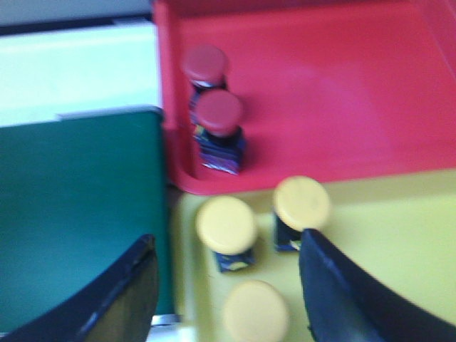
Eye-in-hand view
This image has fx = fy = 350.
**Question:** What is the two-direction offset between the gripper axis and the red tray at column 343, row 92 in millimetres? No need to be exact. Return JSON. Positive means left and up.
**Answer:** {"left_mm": -118, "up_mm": 10}

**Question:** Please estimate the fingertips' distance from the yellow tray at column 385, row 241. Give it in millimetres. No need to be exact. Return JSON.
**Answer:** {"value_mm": 229}

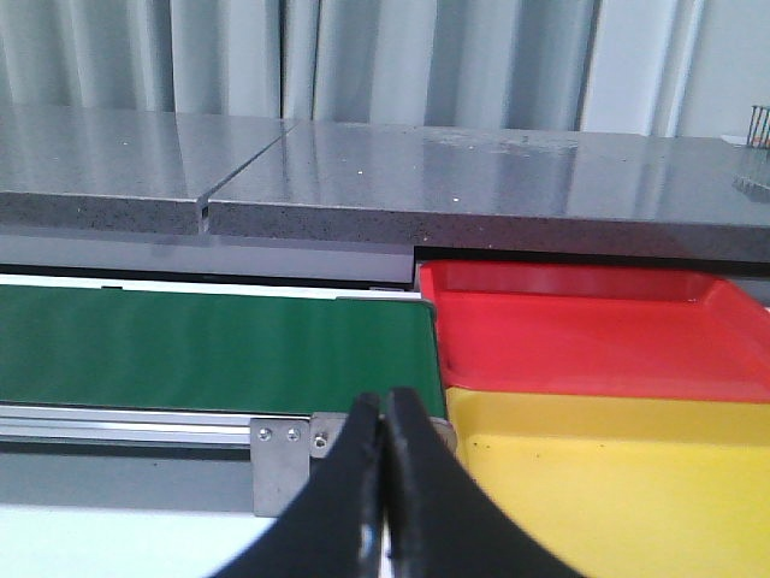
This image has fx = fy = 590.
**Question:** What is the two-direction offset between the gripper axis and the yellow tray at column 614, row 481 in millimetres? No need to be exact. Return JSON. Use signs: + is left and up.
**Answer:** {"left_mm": -145, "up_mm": -188}

